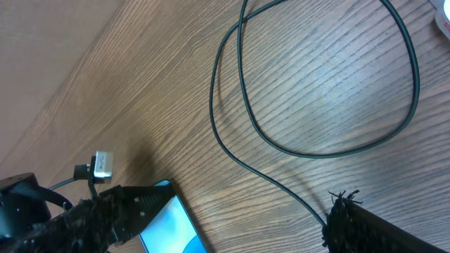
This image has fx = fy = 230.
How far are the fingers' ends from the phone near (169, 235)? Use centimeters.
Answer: The phone near (169, 235) is 30.0 centimetres away.
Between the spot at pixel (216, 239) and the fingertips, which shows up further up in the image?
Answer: The fingertips are further up in the image.
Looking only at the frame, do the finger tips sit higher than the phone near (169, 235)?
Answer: Yes.
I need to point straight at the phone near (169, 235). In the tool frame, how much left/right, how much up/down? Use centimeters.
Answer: Shift 8.3 centimetres left and 22.9 centimetres down.
